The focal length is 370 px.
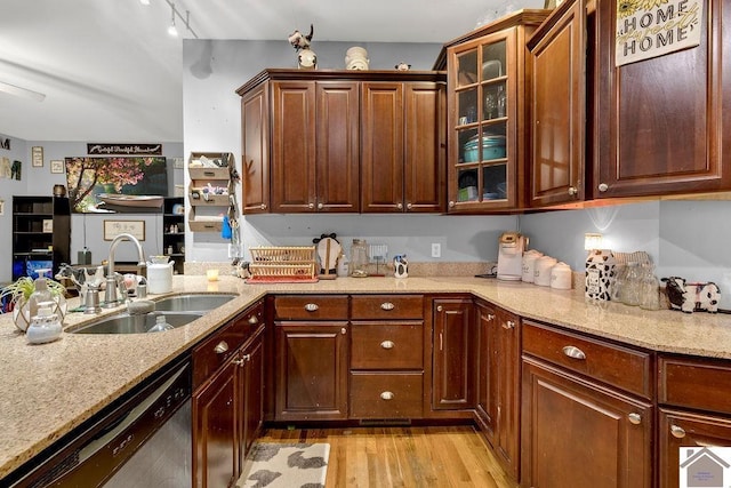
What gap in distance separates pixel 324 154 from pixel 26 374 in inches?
79.7

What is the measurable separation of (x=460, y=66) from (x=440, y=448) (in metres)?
2.39

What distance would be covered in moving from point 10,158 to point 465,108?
7425mm

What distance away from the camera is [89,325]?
58.7 inches

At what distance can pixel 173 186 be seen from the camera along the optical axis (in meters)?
6.58

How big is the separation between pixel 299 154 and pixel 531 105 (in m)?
1.52

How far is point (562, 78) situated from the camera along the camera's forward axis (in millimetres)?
1854

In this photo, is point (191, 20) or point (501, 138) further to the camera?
point (191, 20)

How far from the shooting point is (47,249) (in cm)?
636

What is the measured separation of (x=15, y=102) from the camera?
4.52 m

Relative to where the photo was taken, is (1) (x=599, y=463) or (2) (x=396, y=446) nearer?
(1) (x=599, y=463)

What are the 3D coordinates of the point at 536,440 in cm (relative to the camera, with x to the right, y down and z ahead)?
(76, 87, 165)

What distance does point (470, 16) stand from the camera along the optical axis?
8.87 ft

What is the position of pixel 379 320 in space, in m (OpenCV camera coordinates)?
(0.09, 0.49, 2.36)

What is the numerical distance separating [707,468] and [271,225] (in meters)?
2.73

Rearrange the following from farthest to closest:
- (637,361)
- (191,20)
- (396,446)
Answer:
(191,20) > (396,446) > (637,361)

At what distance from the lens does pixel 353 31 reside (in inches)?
113

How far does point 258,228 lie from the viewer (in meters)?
3.01

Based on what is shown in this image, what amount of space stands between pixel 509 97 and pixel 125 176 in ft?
21.5

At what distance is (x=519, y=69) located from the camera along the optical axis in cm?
219

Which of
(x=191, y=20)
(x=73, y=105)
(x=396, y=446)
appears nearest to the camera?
(x=396, y=446)

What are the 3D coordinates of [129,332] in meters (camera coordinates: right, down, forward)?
(-1.07, 0.40, 1.69)
